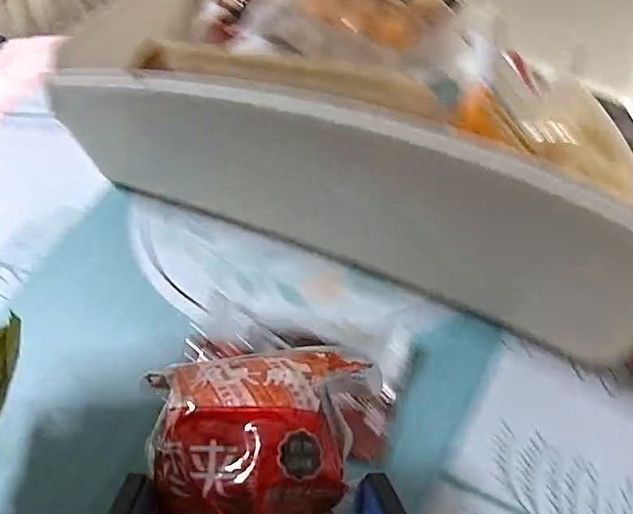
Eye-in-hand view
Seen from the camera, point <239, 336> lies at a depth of 0.20m.
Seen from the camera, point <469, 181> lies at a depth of 0.14m.
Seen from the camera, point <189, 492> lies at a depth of 0.10m.
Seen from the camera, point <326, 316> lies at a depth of 0.21m.
